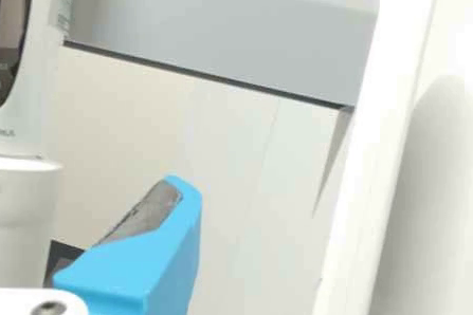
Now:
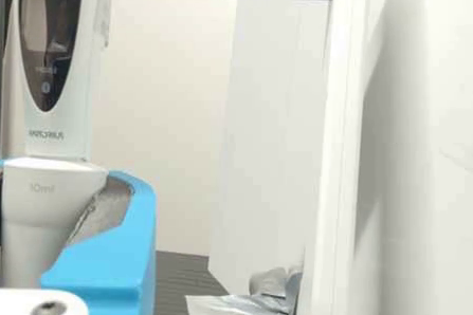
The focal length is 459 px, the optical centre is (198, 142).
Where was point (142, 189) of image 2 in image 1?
moved
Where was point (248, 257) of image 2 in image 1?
out of view
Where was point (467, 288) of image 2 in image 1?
out of view
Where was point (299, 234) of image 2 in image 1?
out of view
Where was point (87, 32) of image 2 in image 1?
moved
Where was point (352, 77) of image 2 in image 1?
[362, 262]
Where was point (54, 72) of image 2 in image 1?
moved
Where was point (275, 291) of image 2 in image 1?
out of view
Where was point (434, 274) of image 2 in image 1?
out of view
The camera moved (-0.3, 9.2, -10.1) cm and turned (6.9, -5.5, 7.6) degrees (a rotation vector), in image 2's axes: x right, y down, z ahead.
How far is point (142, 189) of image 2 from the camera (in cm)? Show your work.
Match in image 1: it moved, so can't triangulate
Depth ≈ 12.3 cm
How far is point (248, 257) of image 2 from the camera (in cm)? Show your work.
Match in image 1: out of view, so can't triangulate
Depth ≈ 47.0 cm
